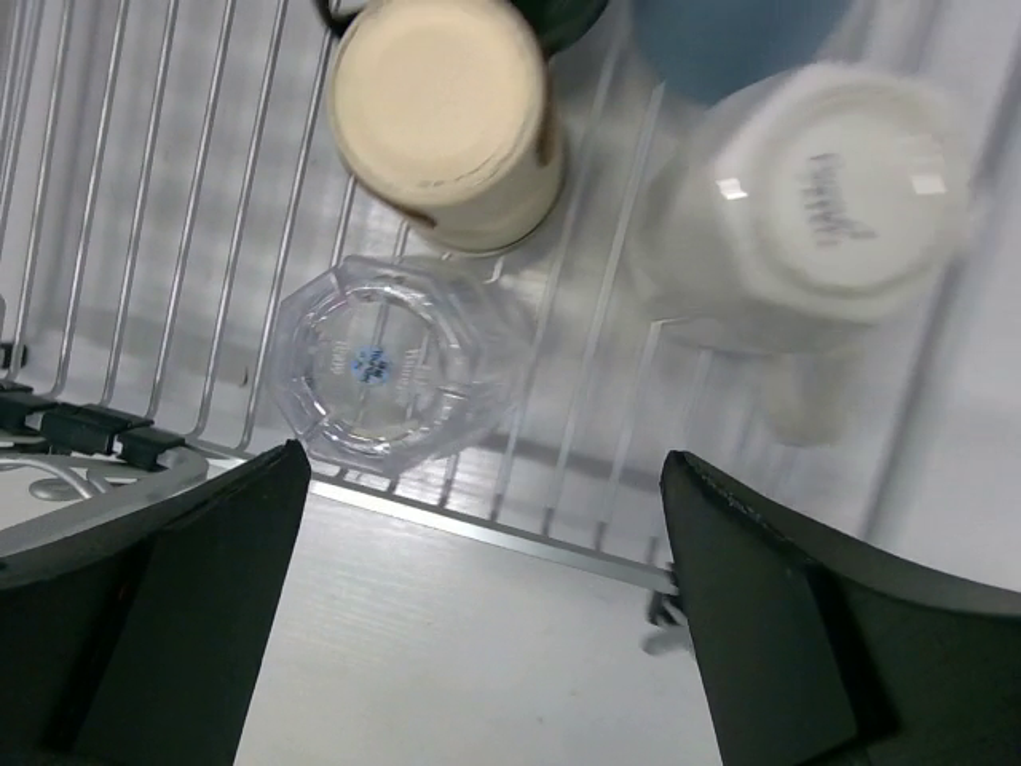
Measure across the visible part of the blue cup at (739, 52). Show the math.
True size ≈ 6.5 cm
Edges: (640, 52), (817, 52)
Apparent size = 817 - 640 = 177 px
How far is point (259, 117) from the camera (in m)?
0.310
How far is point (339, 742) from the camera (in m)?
0.344
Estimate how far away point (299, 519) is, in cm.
14.7
